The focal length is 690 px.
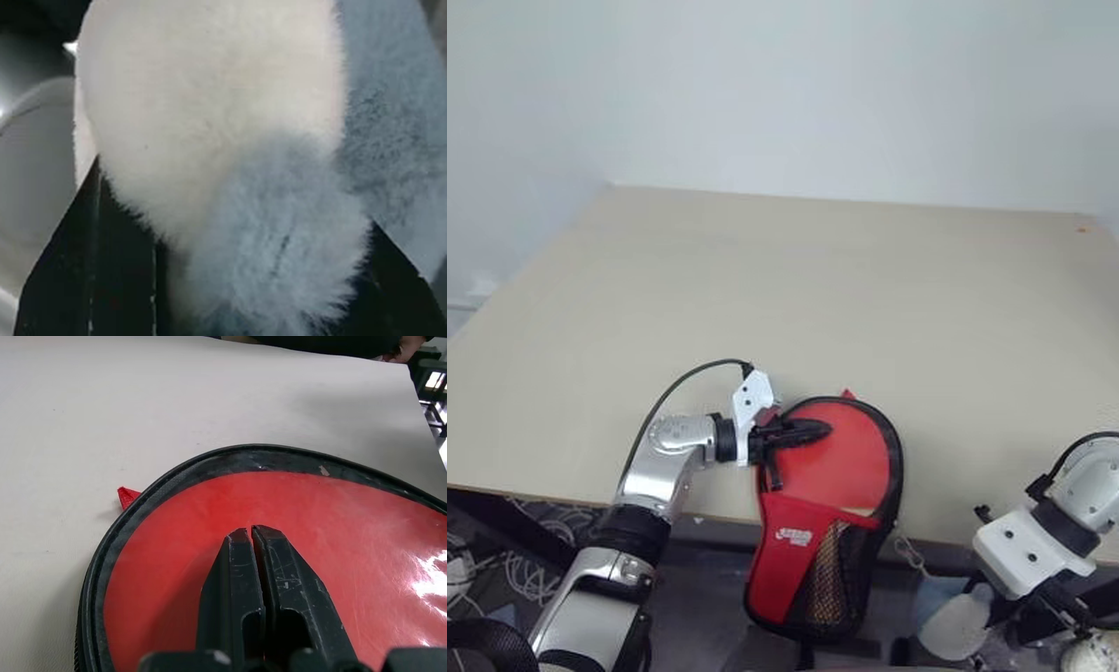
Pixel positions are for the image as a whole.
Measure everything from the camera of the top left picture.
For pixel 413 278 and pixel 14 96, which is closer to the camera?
pixel 413 278

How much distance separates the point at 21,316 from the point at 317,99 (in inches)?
1.46

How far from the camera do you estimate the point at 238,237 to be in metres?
0.067

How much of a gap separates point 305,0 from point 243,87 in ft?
0.045

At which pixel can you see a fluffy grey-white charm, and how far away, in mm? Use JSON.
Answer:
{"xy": [262, 131], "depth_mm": 71}

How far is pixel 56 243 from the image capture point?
0.071m

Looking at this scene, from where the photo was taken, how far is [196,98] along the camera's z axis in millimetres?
73

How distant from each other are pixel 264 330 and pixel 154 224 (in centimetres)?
1.5

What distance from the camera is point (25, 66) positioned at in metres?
0.248

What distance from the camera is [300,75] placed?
0.246ft

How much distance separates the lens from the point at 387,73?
8.6 cm

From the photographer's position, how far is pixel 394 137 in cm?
8.7

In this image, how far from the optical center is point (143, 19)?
0.080 metres

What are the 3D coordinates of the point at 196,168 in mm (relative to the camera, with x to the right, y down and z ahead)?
(-3, 0, 71)

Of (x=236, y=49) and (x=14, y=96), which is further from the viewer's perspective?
(x=14, y=96)

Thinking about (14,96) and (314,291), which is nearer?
(314,291)

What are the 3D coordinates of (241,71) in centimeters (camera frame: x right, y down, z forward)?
(0.2, -1.0, 7.4)

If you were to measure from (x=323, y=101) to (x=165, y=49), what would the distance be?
1.8cm
